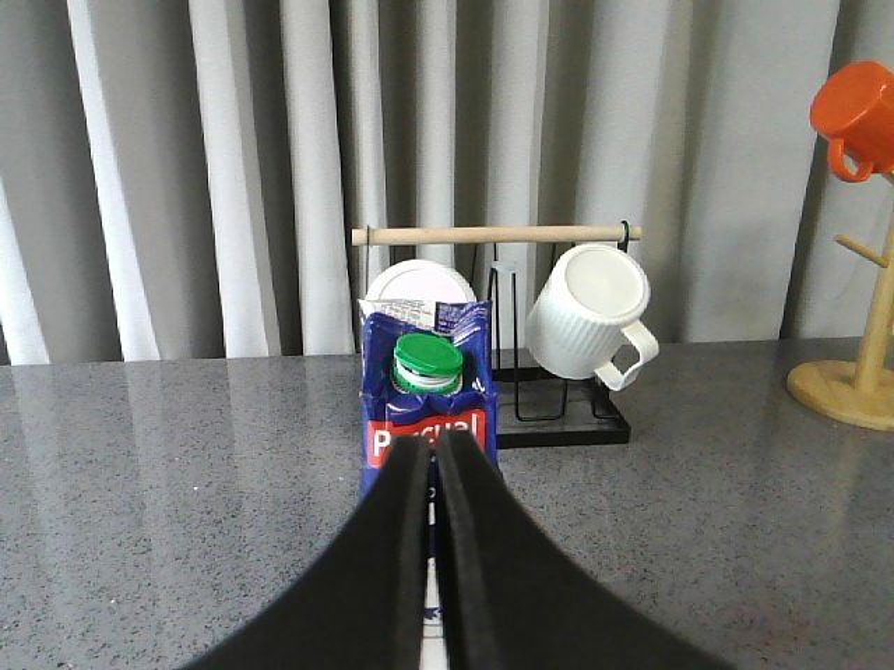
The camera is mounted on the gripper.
Query: Along the gripper's pointing direction, would the cup at (591, 303) lie beyond a 60 centimeters advance?
Result: no
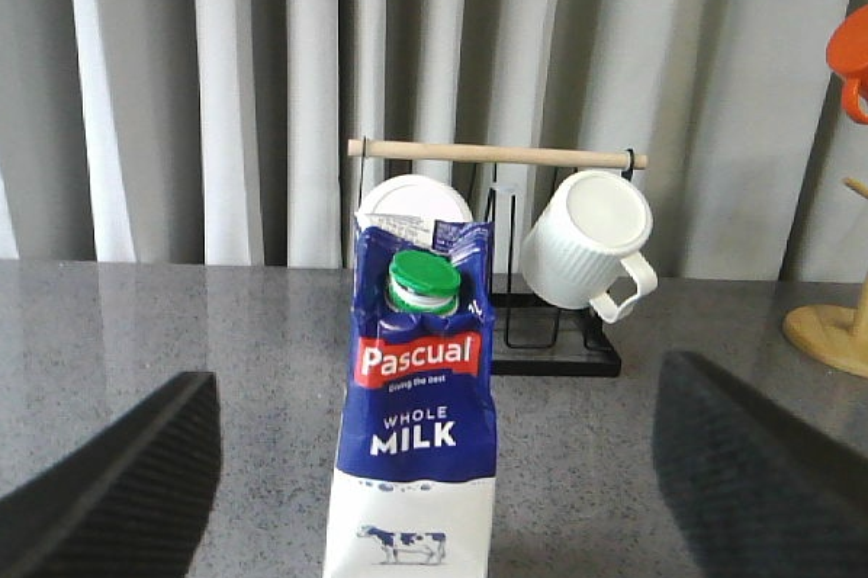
Query: Along the gripper's pointing direction, would the cup at (587, 238) lie beyond a 92 centimeters advance?
Result: no
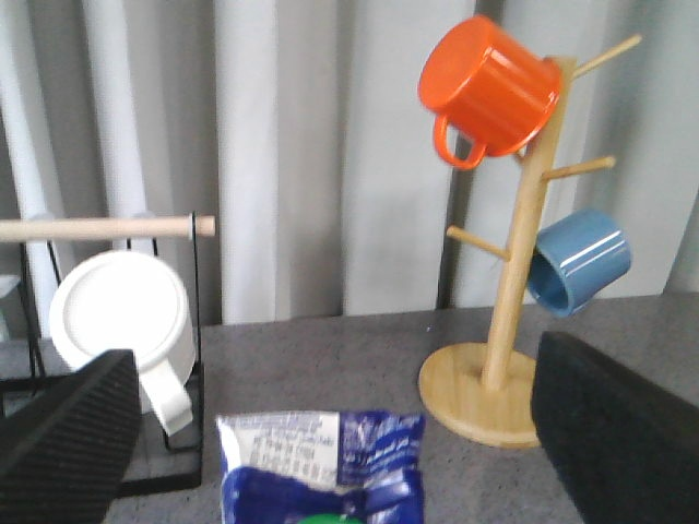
Query: Along the gripper's pointing direction, would the cup at (484, 86) lie beyond a 45 centimeters advance?
Result: no
